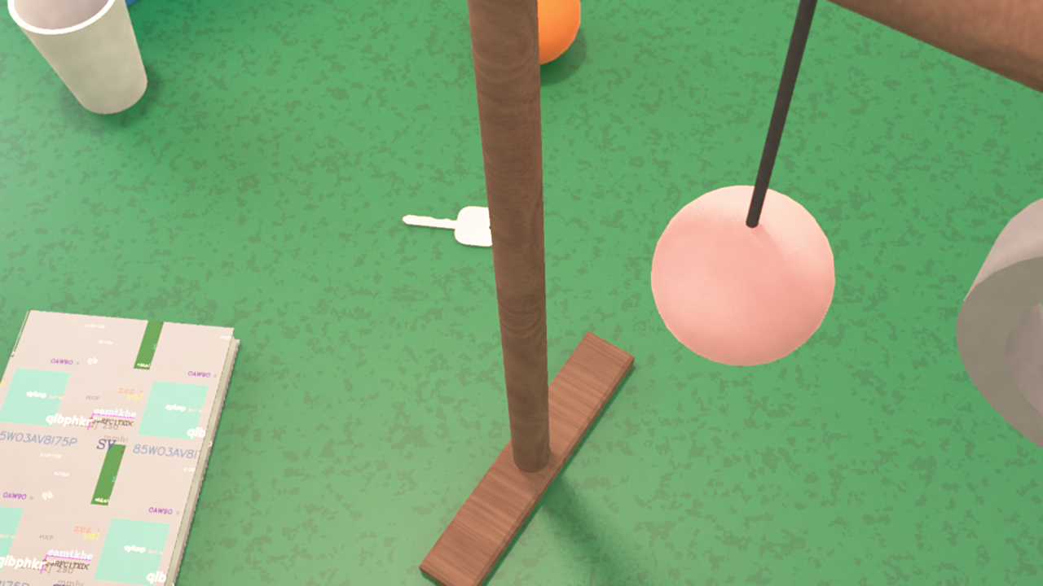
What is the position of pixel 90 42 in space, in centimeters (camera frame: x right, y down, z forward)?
(-25.5, -14.8, 68.1)

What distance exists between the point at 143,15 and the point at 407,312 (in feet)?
1.002

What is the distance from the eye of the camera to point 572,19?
0.719 metres

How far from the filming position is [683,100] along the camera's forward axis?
73.5 centimetres

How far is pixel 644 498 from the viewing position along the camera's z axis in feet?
1.977

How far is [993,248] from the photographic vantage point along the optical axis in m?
0.302

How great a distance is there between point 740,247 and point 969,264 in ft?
1.293

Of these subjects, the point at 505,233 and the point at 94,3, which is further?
the point at 94,3

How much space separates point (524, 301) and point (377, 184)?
0.290m

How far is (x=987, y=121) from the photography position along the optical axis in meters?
0.719

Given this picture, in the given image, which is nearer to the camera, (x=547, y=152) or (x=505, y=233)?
(x=505, y=233)

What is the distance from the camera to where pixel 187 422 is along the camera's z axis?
616 mm

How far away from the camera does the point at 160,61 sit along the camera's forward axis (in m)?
0.766

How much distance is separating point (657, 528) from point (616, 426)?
0.061m

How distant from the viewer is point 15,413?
24.48 inches

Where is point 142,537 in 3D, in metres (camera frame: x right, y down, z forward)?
(-0.193, 0.124, 0.585)

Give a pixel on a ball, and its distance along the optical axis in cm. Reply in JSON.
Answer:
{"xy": [742, 277], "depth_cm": 32.5}

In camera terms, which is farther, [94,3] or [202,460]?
[94,3]
